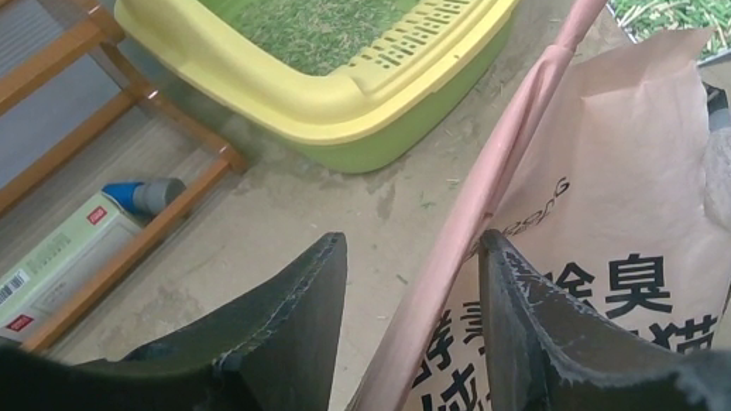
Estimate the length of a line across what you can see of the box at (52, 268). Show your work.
Physical size ≈ 4.2 cm
Endpoints: (35, 249), (74, 292)
Size in pixels = √((74 - 35)² + (292 - 249)²) = 58 px
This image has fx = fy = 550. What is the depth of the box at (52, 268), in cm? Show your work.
Depth = focal length · physical size / size in pixels = 550 · 4.2 / 58 = 39.8 cm
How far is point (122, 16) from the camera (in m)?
0.501
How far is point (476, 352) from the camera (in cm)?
16.6
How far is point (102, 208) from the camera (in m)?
0.416
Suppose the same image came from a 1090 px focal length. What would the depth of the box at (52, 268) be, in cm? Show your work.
Depth = focal length · physical size / size in pixels = 1090 · 4.2 / 58 = 78.9 cm
